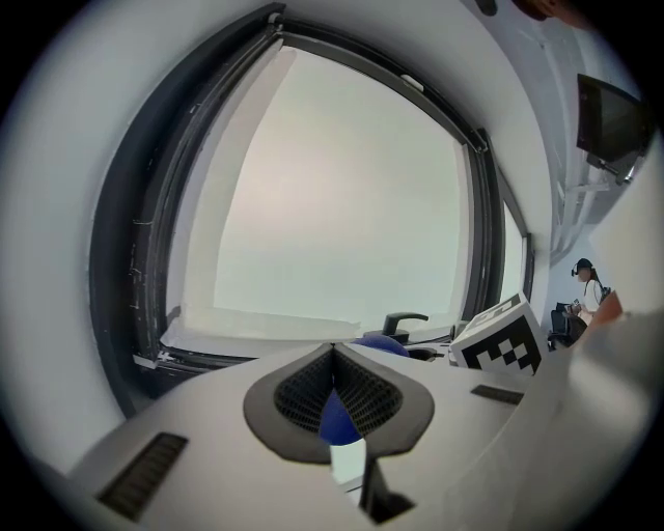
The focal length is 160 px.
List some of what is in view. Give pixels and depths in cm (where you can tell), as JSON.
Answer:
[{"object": "cloth", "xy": [379, 343], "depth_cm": 17.3}, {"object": "person", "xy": [587, 286]}]

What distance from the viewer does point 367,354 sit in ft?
0.292

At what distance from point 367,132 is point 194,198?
38.2 centimetres

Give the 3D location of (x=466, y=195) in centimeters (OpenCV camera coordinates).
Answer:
(51.5, -27.1, 45.8)

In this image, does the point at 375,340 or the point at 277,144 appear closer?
the point at 375,340

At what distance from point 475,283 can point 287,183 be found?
63.7 centimetres

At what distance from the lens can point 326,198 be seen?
273 mm

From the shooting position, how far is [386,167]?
0.318 metres

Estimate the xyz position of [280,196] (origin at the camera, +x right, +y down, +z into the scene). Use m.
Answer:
(-0.085, -0.118, 0.245)

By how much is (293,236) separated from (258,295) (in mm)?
112

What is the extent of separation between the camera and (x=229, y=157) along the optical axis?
0.207m

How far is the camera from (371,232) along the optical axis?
0.310 metres

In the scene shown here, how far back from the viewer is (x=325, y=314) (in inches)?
11.16

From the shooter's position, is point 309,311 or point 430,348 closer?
point 430,348

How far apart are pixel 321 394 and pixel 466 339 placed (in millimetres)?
106

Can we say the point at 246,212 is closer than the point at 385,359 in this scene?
No

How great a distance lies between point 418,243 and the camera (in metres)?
0.360

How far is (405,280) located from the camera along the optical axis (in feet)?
1.144
